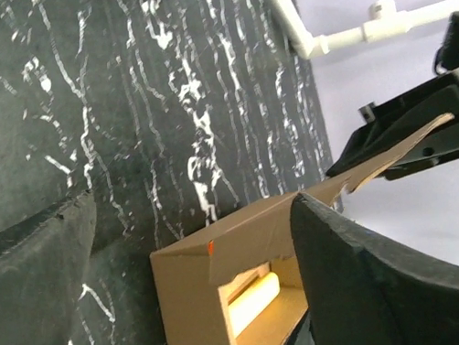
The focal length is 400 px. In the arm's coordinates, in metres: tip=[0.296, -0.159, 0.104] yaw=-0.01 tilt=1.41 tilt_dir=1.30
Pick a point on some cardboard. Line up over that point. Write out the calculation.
Cardboard: at (208, 264)
Where the gripper would land: (33, 225)
Offset right in the picture ≈ 0.083 m
Offset up in the picture ≈ -0.013 m
Picture right, in the arm's axes = (cos(yaw), sin(yaw)) = (cos(-0.01), sin(-0.01)) = (1.000, -0.010)
Picture up, in the arm's axes = (-sin(yaw), cos(yaw)) = (0.010, 1.000)
Move = offset right × picture right + offset up × picture up = 0.083 × (1.000, -0.010) + (-0.013) × (0.010, 1.000) = (0.083, -0.014) m
Goal = tip + move = (0.296, -0.159) + (0.083, -0.014) = (0.379, -0.173) m
Distance to move = √(0.083² + (-0.014)²) = 0.084 m
Lined up already (within 0.02 m)? 0.084 ≥ 0.02, so no
